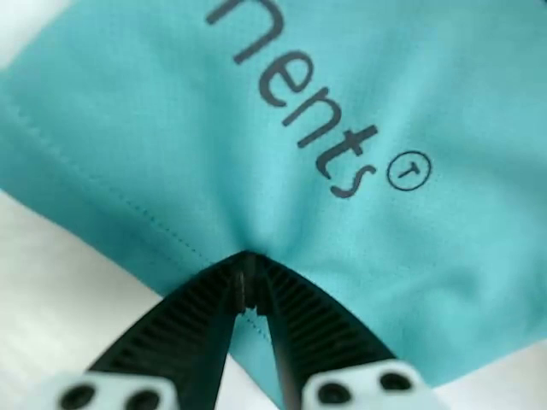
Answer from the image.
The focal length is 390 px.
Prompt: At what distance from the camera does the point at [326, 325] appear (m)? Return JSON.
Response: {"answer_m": 0.095}

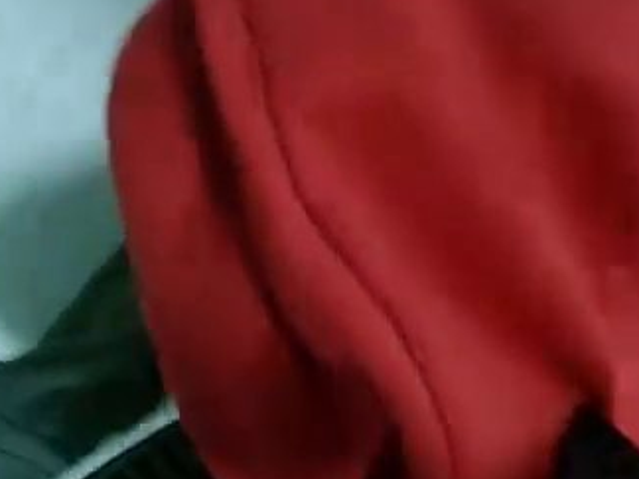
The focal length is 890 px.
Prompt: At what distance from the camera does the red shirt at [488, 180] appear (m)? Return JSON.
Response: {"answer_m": 0.117}

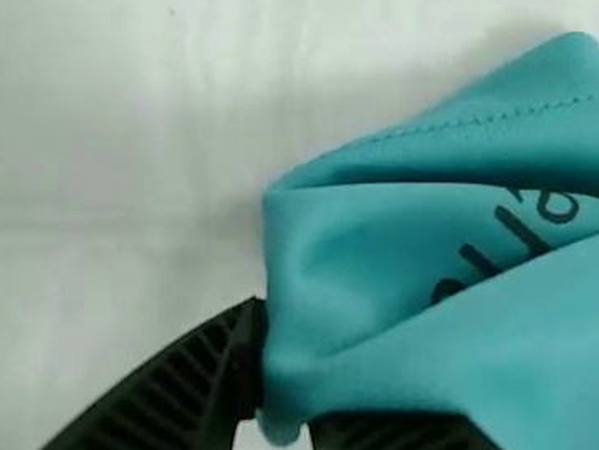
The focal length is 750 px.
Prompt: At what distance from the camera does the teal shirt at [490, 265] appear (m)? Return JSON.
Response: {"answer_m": 0.134}

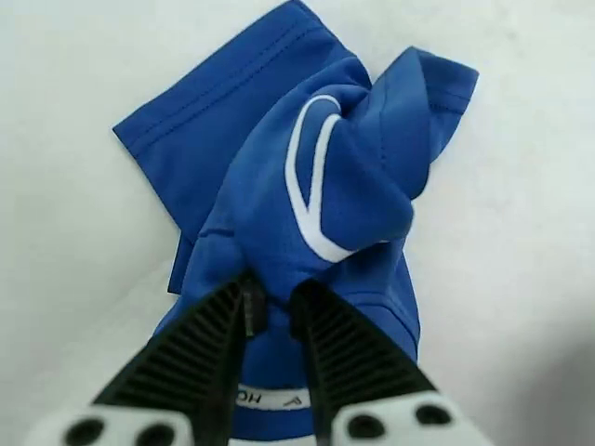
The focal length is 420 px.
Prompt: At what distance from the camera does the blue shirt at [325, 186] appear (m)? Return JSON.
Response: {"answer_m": 0.124}

